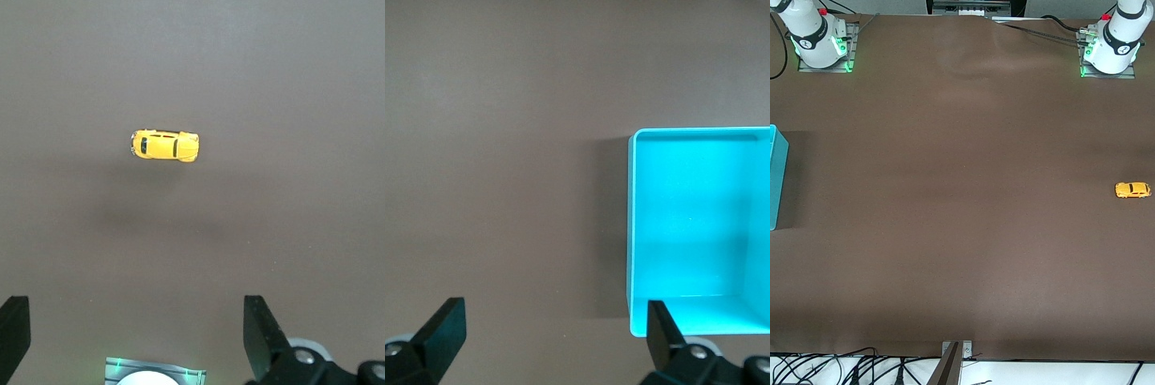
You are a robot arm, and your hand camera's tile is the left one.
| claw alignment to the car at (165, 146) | 18 mm right and 54 mm up |
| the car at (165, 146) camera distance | 571 mm |
